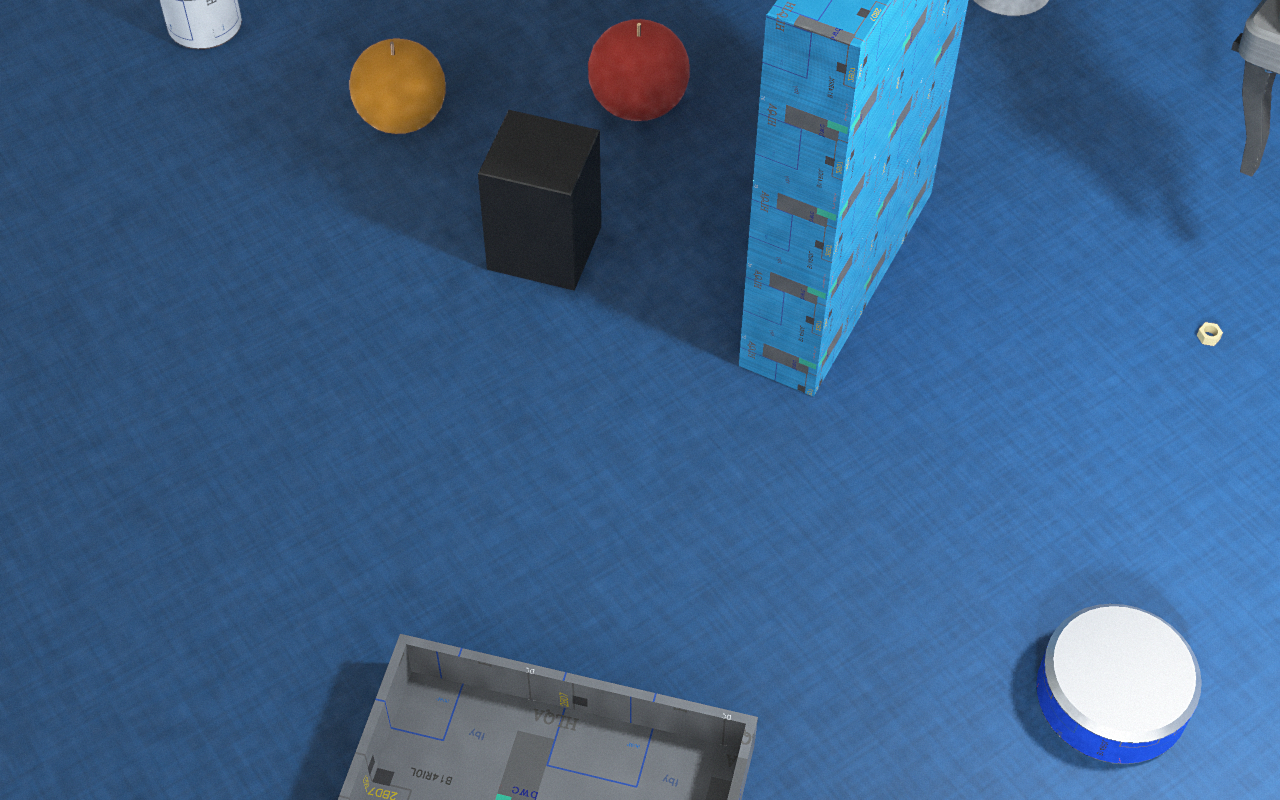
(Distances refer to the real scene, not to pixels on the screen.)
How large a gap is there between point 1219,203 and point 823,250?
35.8 cm

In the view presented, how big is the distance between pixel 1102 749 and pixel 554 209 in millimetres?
457

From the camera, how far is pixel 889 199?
1.153 m

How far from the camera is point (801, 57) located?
3.156 feet

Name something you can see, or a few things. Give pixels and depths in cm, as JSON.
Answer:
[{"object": "can", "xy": [1118, 683], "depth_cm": 102.2}]

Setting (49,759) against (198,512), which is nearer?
(49,759)

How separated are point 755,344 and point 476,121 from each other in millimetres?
288

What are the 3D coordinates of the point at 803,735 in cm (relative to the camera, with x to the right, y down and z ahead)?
(9.1, 18.6, 104.2)

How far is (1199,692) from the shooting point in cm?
102.3

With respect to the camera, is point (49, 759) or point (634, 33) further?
point (634, 33)

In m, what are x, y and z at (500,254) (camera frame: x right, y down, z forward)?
(-0.090, -0.094, 1.219)

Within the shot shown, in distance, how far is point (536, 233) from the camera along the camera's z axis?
1.191 metres

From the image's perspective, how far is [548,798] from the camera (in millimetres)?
1016

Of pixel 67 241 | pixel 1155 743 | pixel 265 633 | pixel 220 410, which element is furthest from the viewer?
pixel 67 241

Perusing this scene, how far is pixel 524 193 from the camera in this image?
3.816 ft

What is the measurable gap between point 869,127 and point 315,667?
43.2 centimetres

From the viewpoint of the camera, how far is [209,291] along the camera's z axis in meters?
1.225

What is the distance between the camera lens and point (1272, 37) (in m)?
1.040
